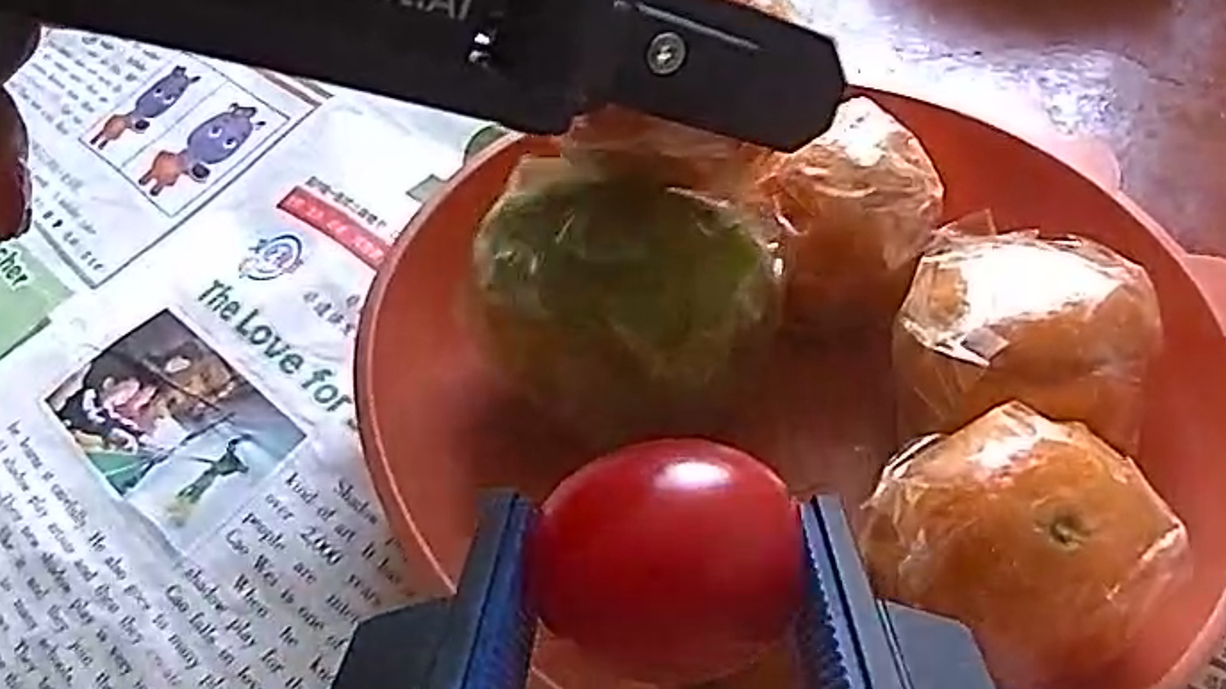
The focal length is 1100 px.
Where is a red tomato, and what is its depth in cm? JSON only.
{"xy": [670, 550], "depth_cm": 11.0}
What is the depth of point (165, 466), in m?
0.201
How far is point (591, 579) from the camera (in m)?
0.112
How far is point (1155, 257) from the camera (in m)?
0.180
